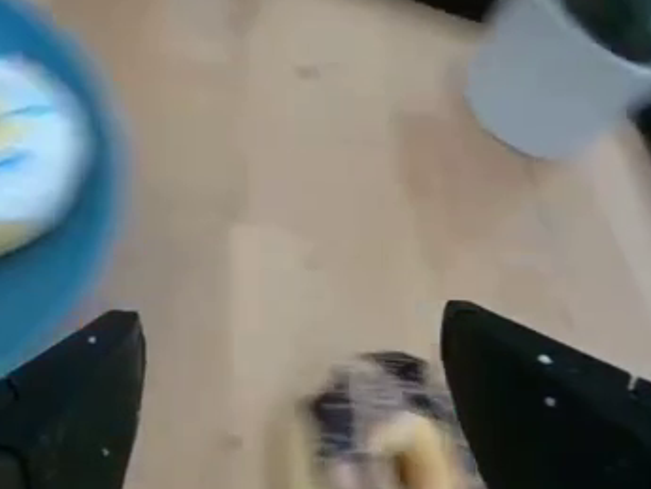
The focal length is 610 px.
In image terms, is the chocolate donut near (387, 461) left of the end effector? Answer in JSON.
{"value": false}
